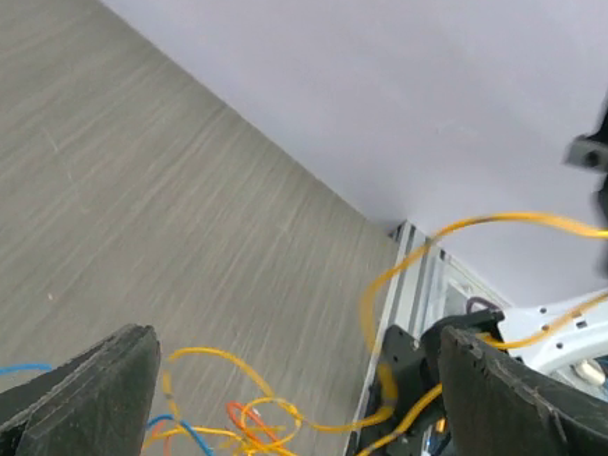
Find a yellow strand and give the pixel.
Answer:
(518, 218)

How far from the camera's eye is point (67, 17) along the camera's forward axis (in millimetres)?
629

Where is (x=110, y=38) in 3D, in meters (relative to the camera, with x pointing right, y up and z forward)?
(-0.224, 0.219, 0.653)

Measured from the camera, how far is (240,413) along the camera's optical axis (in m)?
0.455

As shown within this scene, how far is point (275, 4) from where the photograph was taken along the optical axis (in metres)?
0.670

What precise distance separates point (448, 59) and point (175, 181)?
0.347 m

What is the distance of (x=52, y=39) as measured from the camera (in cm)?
59.4

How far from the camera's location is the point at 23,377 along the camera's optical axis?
1.222 ft

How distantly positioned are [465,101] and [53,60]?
46.5 cm

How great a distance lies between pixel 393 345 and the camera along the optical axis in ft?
2.011

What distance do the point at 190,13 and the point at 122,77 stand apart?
0.141 meters

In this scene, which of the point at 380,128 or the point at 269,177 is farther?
the point at 380,128

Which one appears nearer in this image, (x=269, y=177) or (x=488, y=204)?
(x=269, y=177)

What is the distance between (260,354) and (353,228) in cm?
26.7

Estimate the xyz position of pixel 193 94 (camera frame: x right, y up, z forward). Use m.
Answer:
(-0.135, 0.162, 0.683)

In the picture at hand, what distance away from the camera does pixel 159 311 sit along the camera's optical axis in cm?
47.0

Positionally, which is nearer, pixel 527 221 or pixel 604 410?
pixel 604 410

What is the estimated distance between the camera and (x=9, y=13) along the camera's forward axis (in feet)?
1.897
